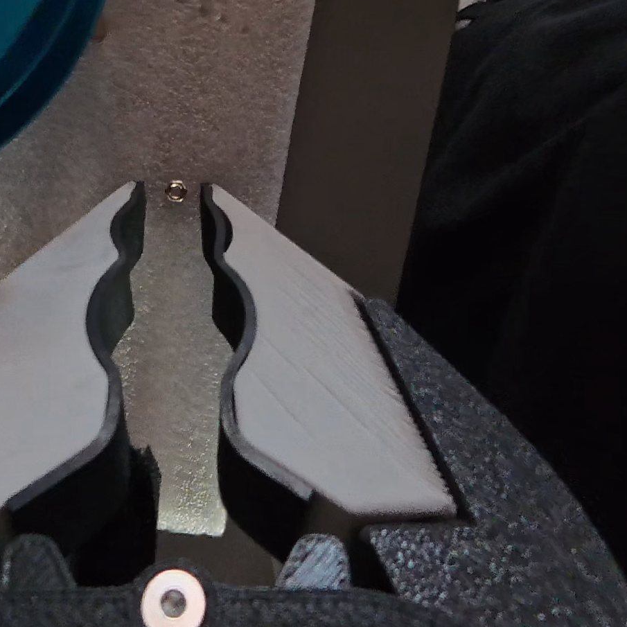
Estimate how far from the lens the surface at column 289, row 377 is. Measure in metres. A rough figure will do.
0.08
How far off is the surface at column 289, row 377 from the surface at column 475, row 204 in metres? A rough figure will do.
0.15
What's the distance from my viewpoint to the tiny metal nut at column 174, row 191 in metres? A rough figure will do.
0.15
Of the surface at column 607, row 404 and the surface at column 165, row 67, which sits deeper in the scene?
surface at column 607, row 404
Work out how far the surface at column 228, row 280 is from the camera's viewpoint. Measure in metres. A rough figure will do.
0.10
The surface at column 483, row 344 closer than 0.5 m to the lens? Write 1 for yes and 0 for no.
1
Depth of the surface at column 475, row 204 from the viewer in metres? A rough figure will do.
0.21
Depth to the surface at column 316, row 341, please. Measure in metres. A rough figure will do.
0.09
